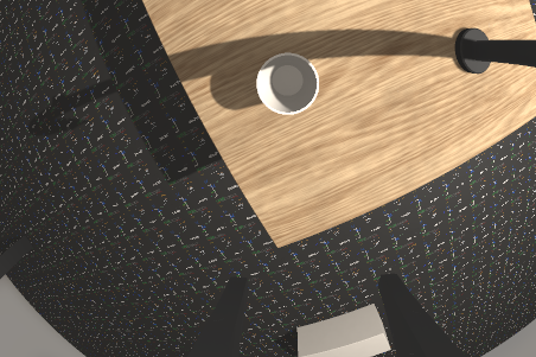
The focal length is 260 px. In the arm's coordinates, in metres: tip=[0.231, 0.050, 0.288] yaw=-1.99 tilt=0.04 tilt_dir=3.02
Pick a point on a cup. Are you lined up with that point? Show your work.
Cup: at (287, 83)
Where the gripper would land: (292, 109)
Gap right in the picture ≈ -0.008 m
Gap up in the picture ≈ 0.045 m
Picture right, in the arm's axes = (cos(yaw), sin(yaw)) = (cos(-1.99), sin(-1.99)) = (-0.407, -0.913)
Picture up, in the arm's axes = (-sin(yaw), cos(yaw)) = (0.913, -0.407)
Move = gap right · picture right + gap up · picture up = -0.008 · (-0.407, -0.913) + 0.045 · (0.913, -0.407) = (0.044, -0.011) m
Target = tip + move = (0.231, 0.050) + (0.044, -0.011) = (0.275, 0.039) m
Length of the move = √(0.044² + (-0.011)²) = 0.045 m
Lined up (within 0.02 m)? 0.045 ≥ 0.02, so no
